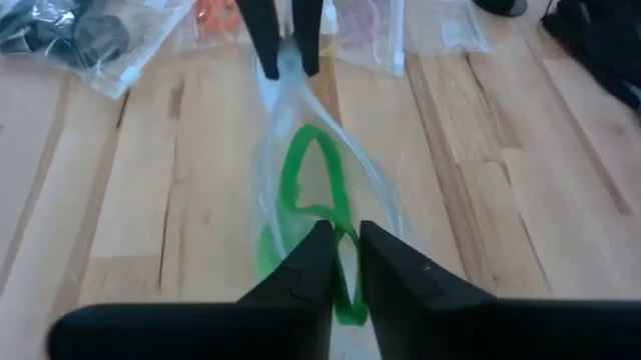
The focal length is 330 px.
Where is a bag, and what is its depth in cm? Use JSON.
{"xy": [318, 181], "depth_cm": 24.2}
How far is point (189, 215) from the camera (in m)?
0.229
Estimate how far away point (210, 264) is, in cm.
21.3
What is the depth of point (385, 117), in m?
0.285
